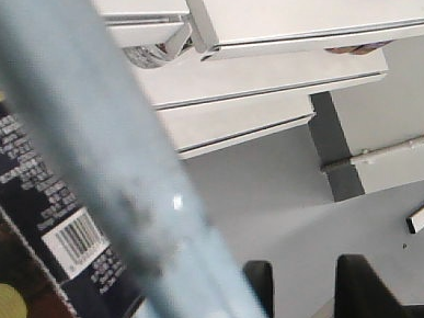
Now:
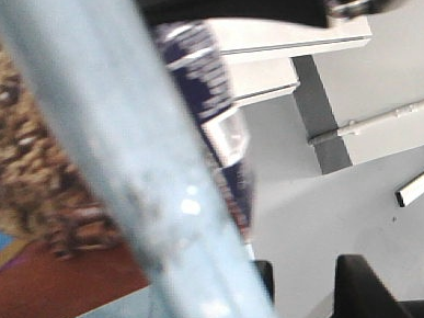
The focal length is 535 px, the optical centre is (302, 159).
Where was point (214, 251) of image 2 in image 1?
moved
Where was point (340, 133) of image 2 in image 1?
[353, 161]
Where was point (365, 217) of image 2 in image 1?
[376, 244]
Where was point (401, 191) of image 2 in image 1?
[412, 217]
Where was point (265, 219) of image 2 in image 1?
[277, 246]
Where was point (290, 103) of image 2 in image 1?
[305, 133]
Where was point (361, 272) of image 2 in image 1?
on the gripper
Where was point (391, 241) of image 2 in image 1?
[401, 268]
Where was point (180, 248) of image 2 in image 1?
moved
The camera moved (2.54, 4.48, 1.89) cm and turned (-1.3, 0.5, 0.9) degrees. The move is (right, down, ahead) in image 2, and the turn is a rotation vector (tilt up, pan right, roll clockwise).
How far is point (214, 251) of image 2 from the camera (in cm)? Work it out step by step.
In image 1: it moved, so can't triangulate
Estimated depth ≈ 6.3 cm
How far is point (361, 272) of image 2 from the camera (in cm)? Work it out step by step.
In image 1: it moves with the camera, so can't triangulate
Estimated depth ≈ 10.6 cm
